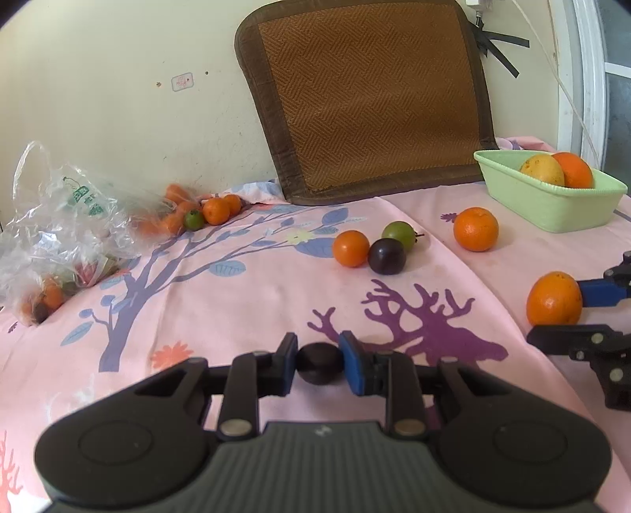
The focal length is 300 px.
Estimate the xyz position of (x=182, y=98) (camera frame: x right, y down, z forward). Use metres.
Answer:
(-0.209, -0.258, 0.346)

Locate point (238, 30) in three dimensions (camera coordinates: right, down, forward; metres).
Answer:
(-0.121, -0.341, 0.299)

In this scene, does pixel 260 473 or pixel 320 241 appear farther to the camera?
pixel 320 241

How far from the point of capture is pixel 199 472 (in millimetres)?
44

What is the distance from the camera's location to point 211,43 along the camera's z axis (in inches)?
12.12

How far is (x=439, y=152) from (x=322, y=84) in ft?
0.713

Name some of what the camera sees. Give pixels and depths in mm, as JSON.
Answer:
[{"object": "green basket", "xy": [552, 205], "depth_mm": 210}, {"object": "pink cloth", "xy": [245, 300], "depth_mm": 219}]

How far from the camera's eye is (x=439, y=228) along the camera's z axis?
26.7 centimetres

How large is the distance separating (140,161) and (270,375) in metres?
0.444

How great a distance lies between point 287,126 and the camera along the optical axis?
1.293ft

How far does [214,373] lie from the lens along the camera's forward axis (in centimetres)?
9.6

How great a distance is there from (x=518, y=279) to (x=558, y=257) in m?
0.063

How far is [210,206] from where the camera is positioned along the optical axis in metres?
0.368

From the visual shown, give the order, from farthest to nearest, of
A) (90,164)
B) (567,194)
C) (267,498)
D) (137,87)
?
(90,164) > (137,87) > (567,194) > (267,498)

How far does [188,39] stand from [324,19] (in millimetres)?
200

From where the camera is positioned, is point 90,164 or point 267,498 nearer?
point 267,498

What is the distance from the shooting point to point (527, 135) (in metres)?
0.460

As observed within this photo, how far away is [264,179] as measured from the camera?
44.5 cm
